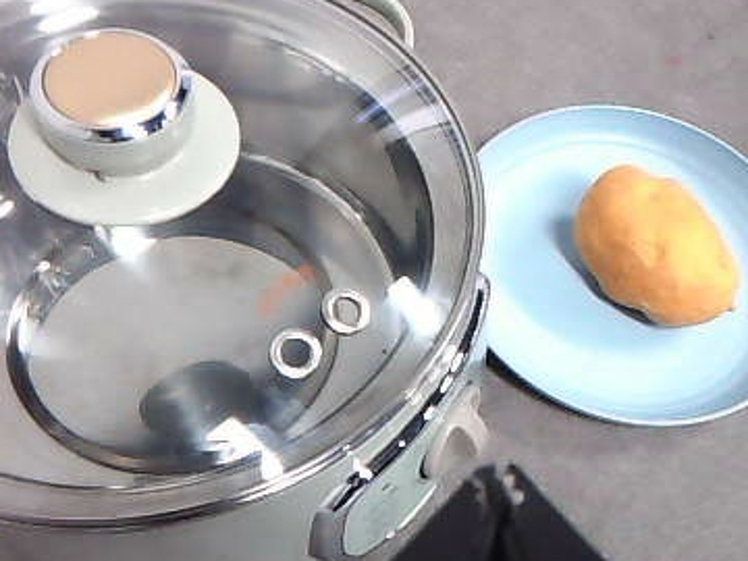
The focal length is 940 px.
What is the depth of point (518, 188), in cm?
53.0
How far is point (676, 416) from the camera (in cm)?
46.6
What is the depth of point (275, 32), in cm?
39.7
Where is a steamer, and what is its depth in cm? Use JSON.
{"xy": [410, 491], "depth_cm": 36.0}
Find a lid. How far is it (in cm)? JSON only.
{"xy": [129, 223], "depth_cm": 30.2}
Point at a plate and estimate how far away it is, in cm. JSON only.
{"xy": [545, 264], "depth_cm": 50.8}
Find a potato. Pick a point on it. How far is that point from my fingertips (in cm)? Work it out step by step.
Where the fingertips would meet: at (496, 496), depth ~ 13.3 cm
Potato: at (653, 244), depth ~ 46.5 cm
Forward = object depth - fingertip depth = 46.5 - 13.3 = 33.2 cm
Right of the fingertips ~ 7.7 cm
Down from the fingertips ~ -5.8 cm
Distance = sqrt(forward**2 + right**2 + down**2) = sqrt(33.2**2 + 7.7**2 + (-5.8)**2) = 34.6 cm
